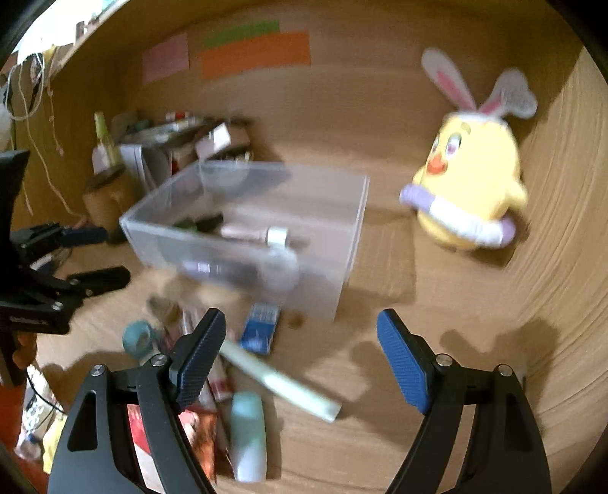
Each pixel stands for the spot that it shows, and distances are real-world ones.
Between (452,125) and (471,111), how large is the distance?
42 mm

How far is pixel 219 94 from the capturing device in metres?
0.345

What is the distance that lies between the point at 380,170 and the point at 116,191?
0.421m

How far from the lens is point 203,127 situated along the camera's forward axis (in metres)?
0.321

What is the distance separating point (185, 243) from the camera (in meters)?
0.197

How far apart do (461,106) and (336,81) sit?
0.190 m

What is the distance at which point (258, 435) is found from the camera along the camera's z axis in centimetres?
12.4

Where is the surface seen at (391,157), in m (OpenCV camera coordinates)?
(0.150, -0.158, 0.344)

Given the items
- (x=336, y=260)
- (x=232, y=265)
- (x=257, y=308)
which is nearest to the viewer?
(x=232, y=265)

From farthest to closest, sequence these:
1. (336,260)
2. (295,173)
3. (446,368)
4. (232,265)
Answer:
(295,173) → (336,260) → (232,265) → (446,368)

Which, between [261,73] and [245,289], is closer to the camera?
[245,289]

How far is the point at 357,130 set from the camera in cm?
33.3

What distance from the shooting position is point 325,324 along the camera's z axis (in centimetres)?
20.6

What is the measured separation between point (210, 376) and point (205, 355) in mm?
94

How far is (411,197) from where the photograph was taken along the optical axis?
0.811 ft

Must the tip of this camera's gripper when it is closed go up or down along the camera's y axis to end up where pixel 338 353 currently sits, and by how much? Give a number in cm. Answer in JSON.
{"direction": "down", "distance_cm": 4.8}

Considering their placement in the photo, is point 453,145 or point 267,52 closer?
point 453,145

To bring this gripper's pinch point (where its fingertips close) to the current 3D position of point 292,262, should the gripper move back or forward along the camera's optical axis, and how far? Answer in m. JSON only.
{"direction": "forward", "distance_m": 0.037}

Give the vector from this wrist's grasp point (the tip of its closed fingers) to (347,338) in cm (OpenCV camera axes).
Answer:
(4.1, 3.9, 6.6)

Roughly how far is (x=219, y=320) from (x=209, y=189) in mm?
301

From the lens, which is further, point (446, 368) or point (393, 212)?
point (393, 212)

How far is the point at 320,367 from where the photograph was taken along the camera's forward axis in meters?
0.176

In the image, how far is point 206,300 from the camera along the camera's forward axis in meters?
0.230

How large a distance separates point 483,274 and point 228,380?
0.309 m

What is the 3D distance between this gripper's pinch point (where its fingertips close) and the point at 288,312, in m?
0.091

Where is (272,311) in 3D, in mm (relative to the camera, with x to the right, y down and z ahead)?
(-26, 55, 215)

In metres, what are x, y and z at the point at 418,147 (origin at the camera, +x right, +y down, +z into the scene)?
(0.190, -0.169, 0.315)
